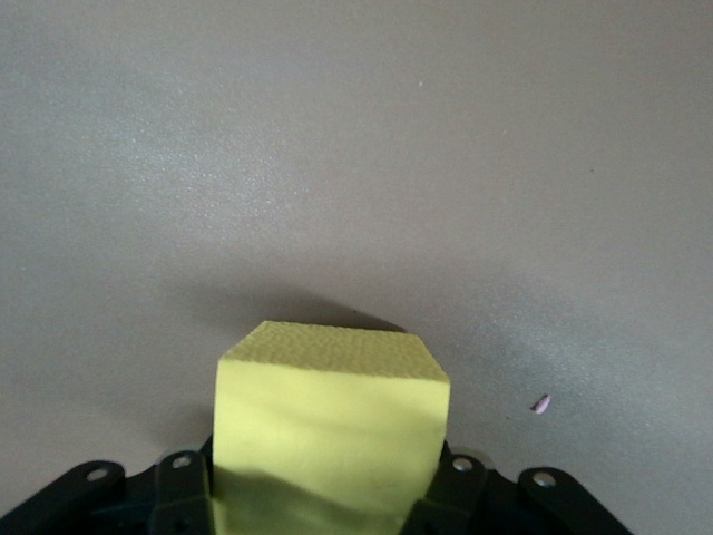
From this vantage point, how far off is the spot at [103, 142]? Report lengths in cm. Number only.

16

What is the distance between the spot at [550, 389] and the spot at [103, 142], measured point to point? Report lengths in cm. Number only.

20

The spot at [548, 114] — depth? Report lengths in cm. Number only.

17

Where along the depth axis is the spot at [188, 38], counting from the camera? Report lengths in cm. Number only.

16

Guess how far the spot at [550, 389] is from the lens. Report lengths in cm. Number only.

18

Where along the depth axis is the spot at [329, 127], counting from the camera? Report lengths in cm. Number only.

17

